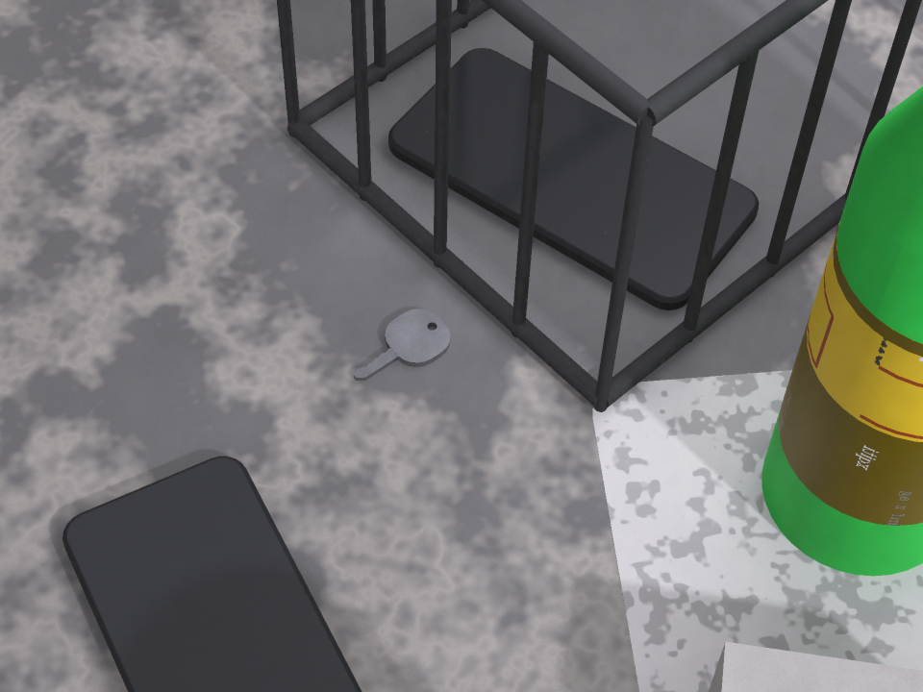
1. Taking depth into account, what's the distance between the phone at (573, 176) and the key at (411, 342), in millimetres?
108
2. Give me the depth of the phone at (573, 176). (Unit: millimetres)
763
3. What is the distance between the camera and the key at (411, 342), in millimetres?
719
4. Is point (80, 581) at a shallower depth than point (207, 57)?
yes
